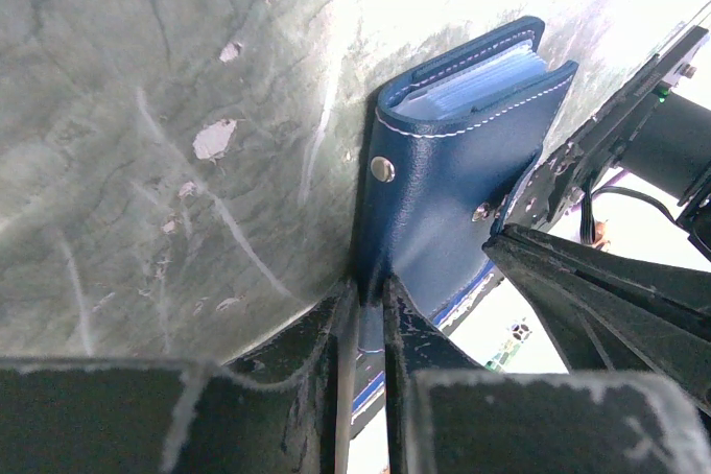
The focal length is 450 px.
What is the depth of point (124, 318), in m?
0.088
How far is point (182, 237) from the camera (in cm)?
8.7
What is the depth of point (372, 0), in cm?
8.7
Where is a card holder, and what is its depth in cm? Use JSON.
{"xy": [469, 109], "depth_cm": 11.3}
